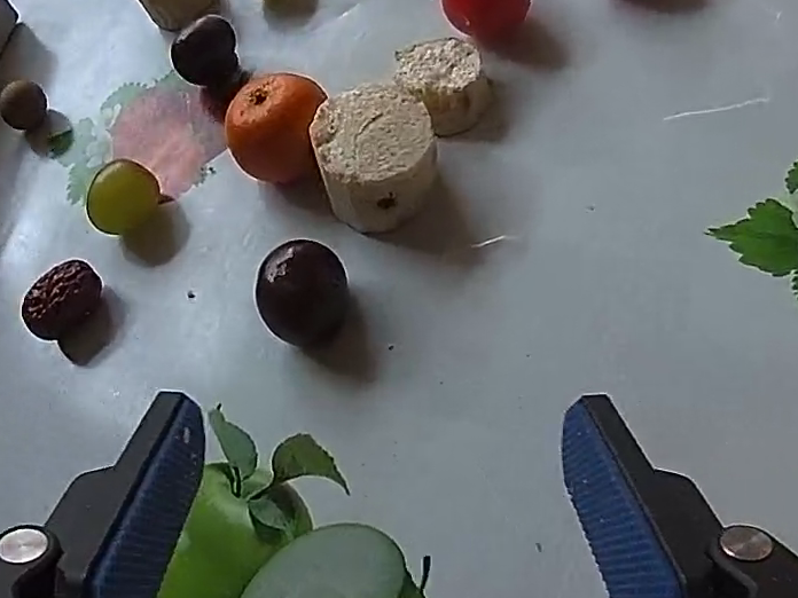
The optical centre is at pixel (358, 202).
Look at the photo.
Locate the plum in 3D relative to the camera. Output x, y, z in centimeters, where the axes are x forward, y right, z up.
(18.4, -2.1, -1.9)
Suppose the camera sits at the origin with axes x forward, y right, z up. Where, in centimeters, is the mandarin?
(20.9, -3.2, 2.9)
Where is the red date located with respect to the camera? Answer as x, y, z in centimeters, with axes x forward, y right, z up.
(21.1, -10.3, -2.4)
